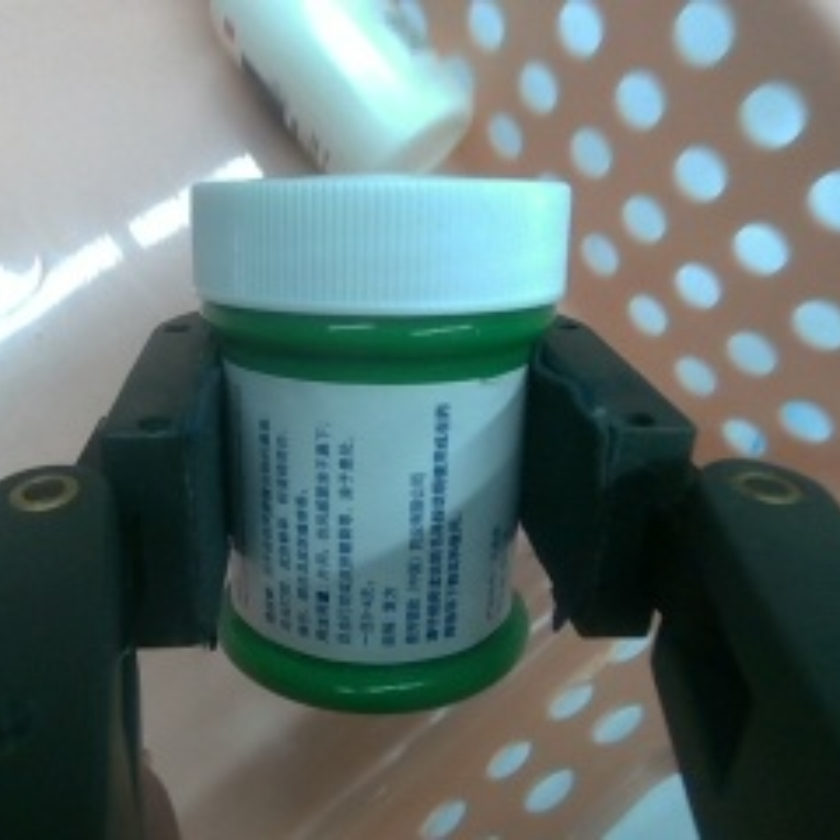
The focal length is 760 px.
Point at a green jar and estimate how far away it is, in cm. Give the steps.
Location: (379, 281)
Endpoints: (381, 176), (381, 708)
Size in the image = 708 − 176 = 532 px
Physical size ≈ 6.1 cm
Distance = focal length × physical size / size in the image = 760 × 6.1 / 532 = 8.7 cm
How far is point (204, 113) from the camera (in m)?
0.164
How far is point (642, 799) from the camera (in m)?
0.101
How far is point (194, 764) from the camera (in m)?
0.144
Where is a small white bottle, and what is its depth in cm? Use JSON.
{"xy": [365, 92], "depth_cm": 13.9}
